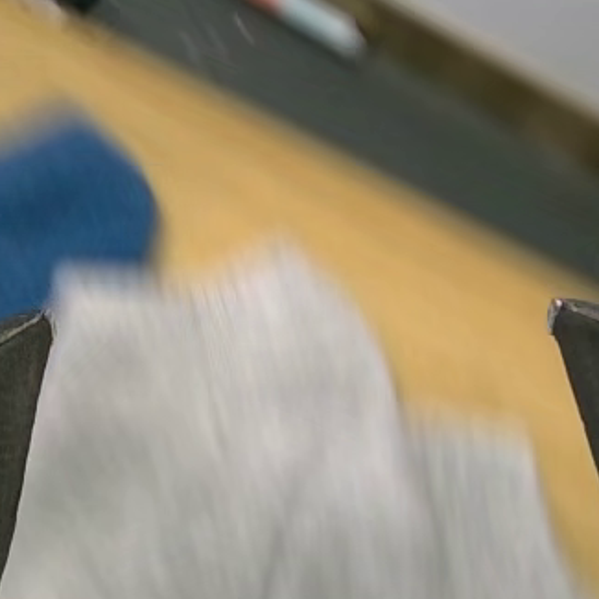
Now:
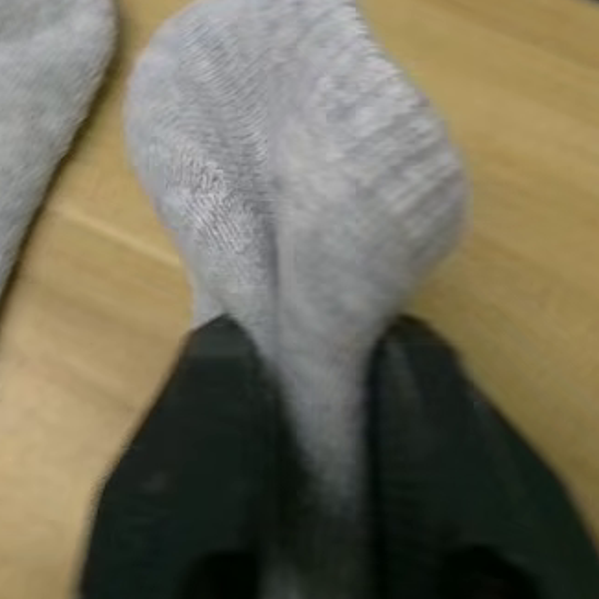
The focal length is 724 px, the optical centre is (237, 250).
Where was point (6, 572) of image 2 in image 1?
out of view
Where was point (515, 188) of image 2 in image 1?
out of view
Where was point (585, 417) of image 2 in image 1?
out of view
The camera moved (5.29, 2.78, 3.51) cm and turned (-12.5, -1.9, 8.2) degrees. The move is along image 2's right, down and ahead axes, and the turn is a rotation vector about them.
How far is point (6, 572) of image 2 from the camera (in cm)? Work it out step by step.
Match in image 1: out of view, so can't triangulate
Depth ≈ 13.3 cm
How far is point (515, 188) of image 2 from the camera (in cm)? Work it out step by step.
Match in image 1: out of view, so can't triangulate
Depth ≈ 16.2 cm
